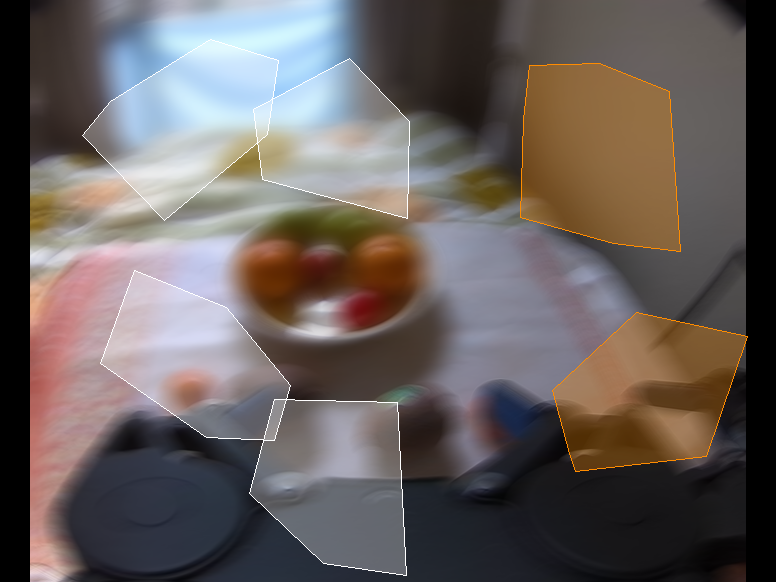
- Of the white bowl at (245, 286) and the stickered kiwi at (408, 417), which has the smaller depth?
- The stickered kiwi sits closer.
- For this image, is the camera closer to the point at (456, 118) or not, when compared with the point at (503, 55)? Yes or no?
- no
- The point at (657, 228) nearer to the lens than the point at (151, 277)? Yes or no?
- no
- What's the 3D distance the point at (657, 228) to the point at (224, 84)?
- Around 169.7 cm, point to point.
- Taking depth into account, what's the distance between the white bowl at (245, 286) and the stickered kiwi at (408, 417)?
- That's roughly 19.4 cm.
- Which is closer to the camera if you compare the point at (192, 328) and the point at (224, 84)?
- That's the point at (192, 328).
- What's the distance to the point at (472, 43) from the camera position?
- Around 100.9 cm.
